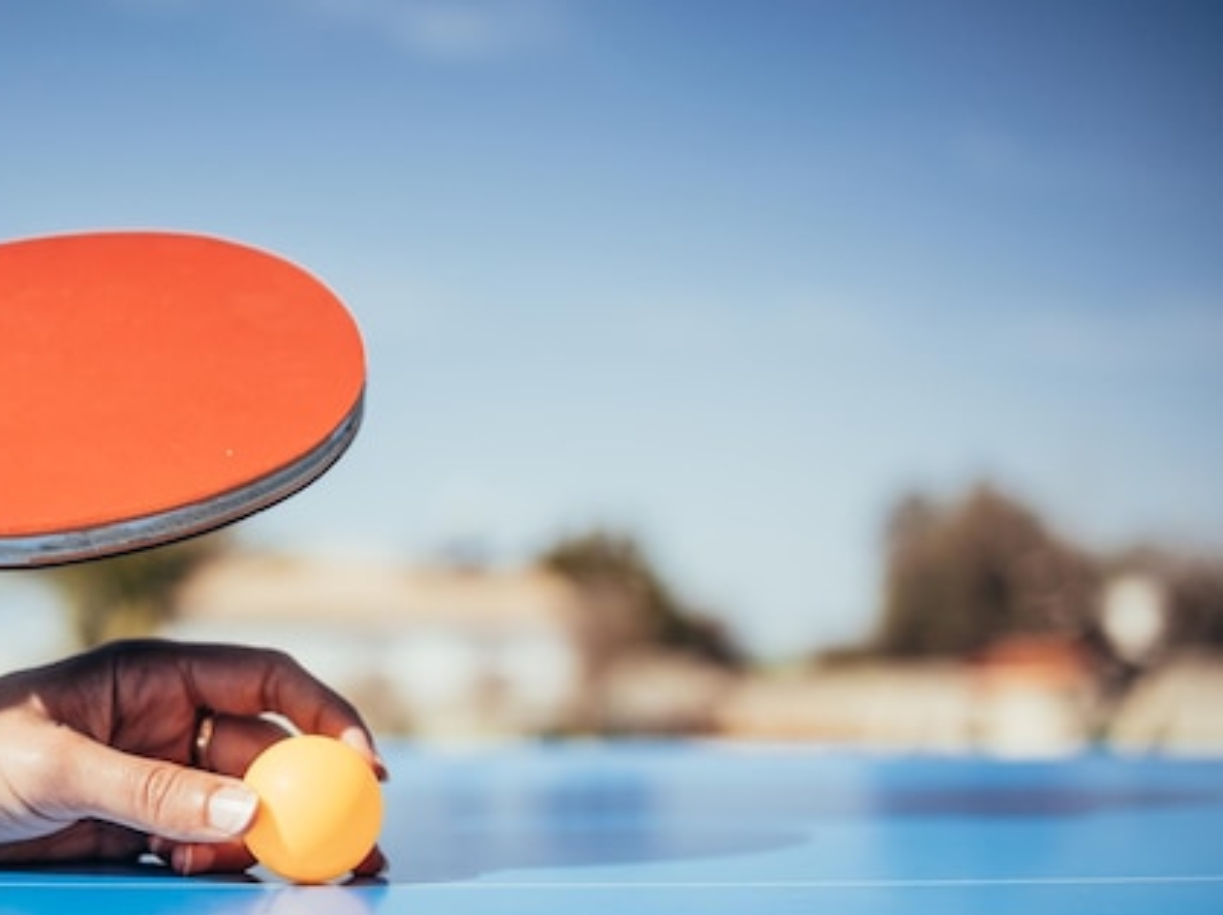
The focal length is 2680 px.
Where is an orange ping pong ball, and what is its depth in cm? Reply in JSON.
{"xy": [312, 808], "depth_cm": 74.1}
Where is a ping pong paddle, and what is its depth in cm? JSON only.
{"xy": [74, 396], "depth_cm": 75.7}
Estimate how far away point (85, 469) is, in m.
0.718
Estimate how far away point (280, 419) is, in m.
0.731
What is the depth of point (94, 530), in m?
0.693
